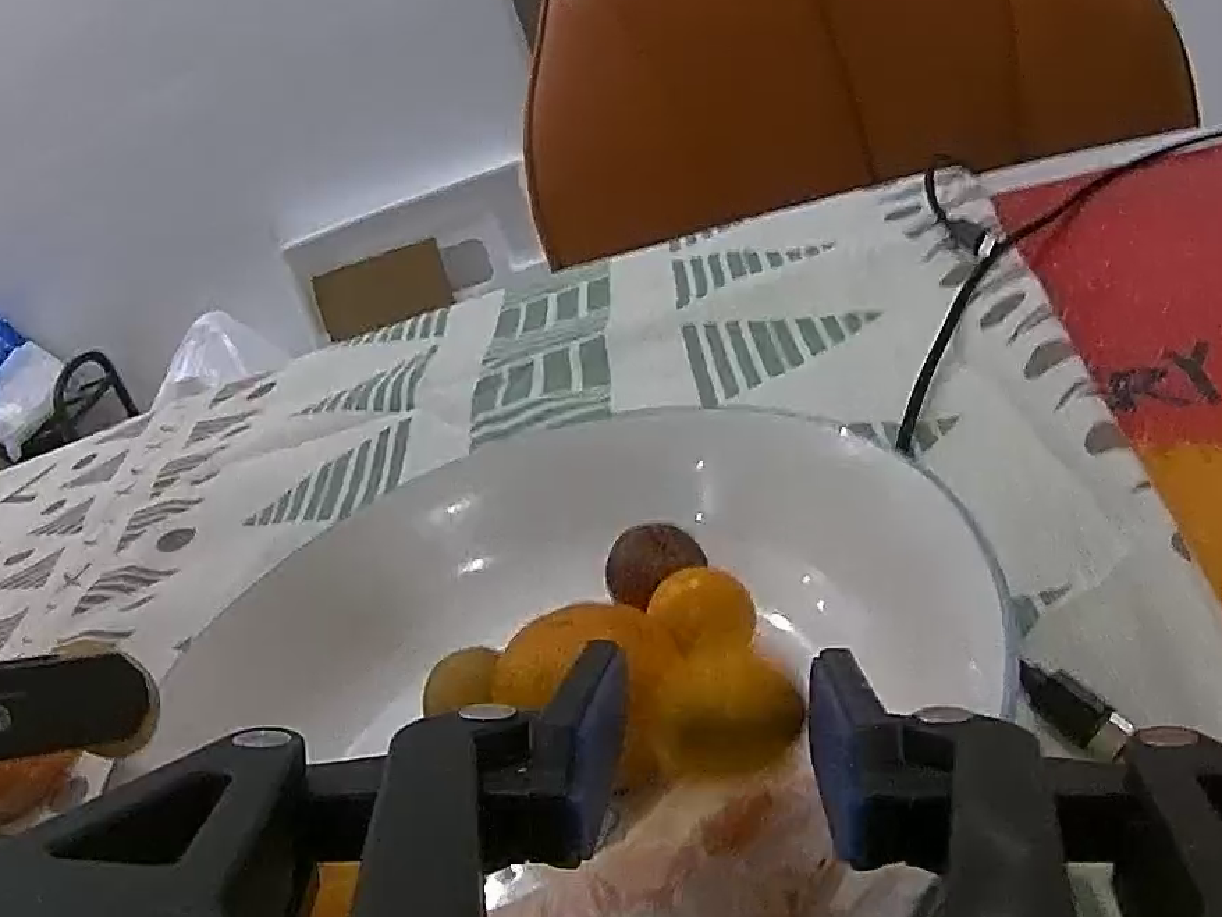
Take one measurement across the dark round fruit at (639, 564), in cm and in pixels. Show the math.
Actual size ≈ 2.4 cm
Edges: (607, 586), (688, 533)
Size in pixels = sqrt((688 - 607)^2 + (586 - 533)^2) = 97 px
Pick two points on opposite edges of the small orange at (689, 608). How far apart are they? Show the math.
Actual size ≈ 2.3 cm
Edges: (648, 614), (752, 600)
Size in pixels = sqrt((752 - 648)^2 + (614 - 600)^2) = 105 px
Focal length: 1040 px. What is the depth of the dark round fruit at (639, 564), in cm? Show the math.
Depth = focal length * actual size / size in pixels = 1040 * 2.4 / 97 = 25.7 cm
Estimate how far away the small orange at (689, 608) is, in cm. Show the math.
Depth = focal length * actual size / size in pixels = 1040 * 2.3 / 105 = 22.8 cm
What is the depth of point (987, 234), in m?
0.369
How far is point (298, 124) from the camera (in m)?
1.609
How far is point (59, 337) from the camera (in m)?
1.760
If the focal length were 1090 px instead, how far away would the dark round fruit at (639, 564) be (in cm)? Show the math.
Depth = focal length * actual size / size in pixels = 1090 * 2.4 / 97 = 27.0 cm
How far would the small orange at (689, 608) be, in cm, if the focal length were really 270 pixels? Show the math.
Depth = focal length * actual size / size in pixels = 270 * 2.3 / 105 = 5.9 cm
